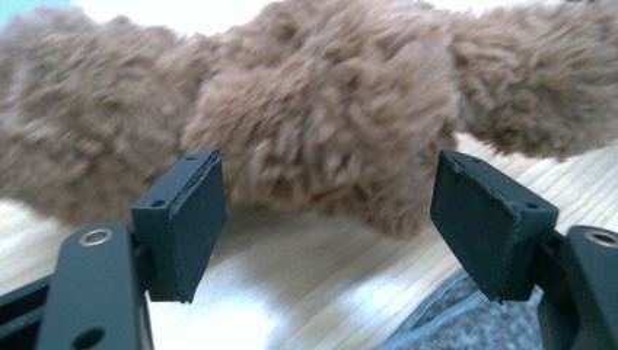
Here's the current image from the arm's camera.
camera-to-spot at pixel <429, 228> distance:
20 centimetres
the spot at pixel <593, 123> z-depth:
15 centimetres
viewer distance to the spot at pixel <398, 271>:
18 centimetres
